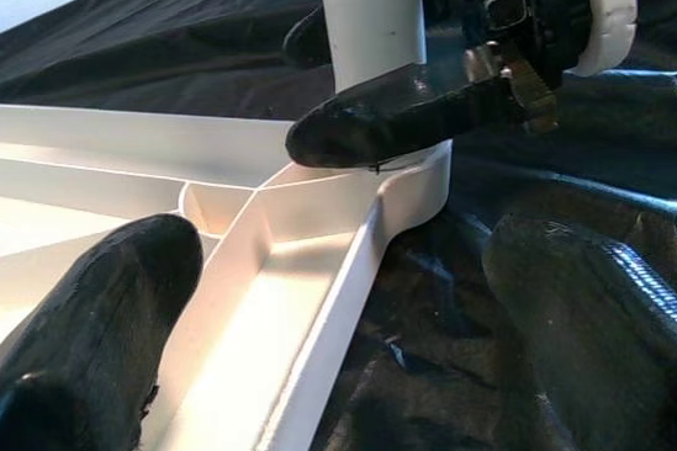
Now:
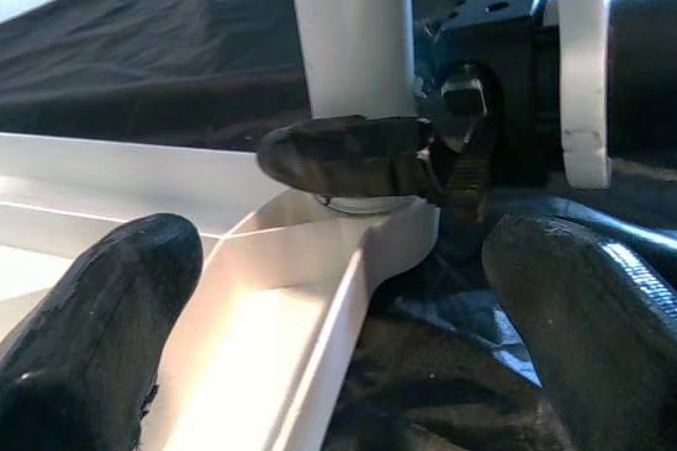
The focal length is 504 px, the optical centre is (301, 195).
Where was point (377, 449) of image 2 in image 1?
[386, 373]
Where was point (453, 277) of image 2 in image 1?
[465, 233]
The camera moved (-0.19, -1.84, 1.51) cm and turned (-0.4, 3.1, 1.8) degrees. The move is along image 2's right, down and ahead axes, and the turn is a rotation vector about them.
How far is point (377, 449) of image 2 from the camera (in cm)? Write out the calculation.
Match in image 1: (386, 373)
Lens distortion: small
Corrected for the turn = (386, 373) rotated by (0.4, -3.1, -1.8) degrees = (363, 365)
Disparity in y = 365 − 449 = -84 px
Pixels from centre = 365 − 195 = 170 px
Depth = (focal length × move down − pixels from centre × move ahead) / disparity = (504 × (-1.84) − 170 × 1.51) / (-84) = (-927.36 − 256.7) / (-84) = -1184.06 / (-84) = 14.1 cm
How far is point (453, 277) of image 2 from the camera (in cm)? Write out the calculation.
Match in image 1: (465, 233)
Lens distortion: small
Corrected for the turn = (465, 233) rotated by (0.4, -3.1, -1.8) degrees = (436, 224)
Disparity in y = 224 − 277 = -53 px
Pixels from centre = 224 − 195 = 29 px
Depth = (focal length × move down − pixels from centre × move ahead) / disparity = (504 × (-1.84) − 29 × 1.51) / (-53) = (-927.36 − 43.79) / (-53) = -971.15 / (-53) = 18.3 cm
